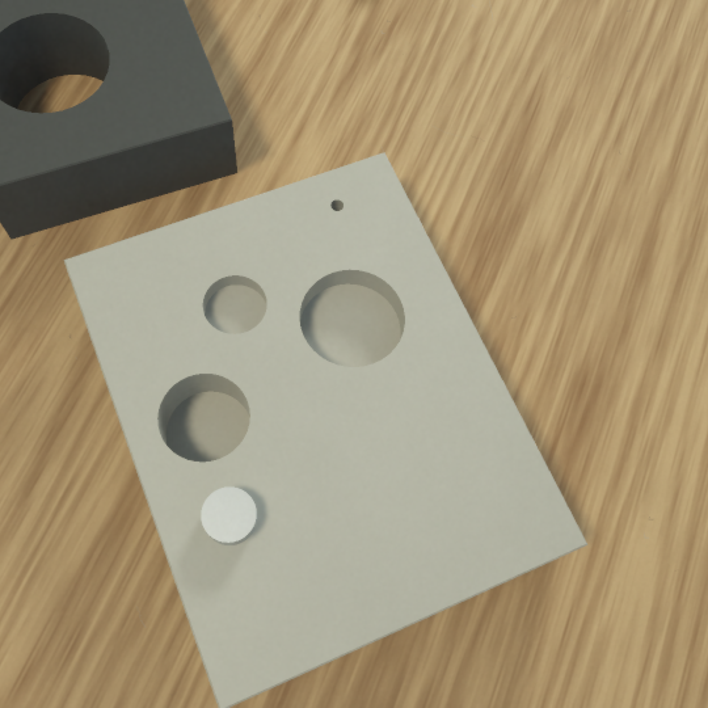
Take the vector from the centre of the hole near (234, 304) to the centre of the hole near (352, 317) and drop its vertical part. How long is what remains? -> 4 cm
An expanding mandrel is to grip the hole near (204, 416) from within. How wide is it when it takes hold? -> 3 cm
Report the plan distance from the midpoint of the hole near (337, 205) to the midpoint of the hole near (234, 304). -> 5 cm
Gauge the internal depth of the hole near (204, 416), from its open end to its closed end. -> 2 cm
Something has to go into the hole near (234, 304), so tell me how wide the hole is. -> 2 cm
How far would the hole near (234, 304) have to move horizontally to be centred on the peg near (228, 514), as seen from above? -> 7 cm
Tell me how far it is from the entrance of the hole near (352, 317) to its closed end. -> 1 cm
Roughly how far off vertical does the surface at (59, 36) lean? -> 0°
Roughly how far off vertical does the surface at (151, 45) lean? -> 90°
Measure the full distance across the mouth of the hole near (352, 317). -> 3 cm
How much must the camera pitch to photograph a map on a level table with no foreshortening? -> 21°
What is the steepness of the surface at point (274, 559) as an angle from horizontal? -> 0°
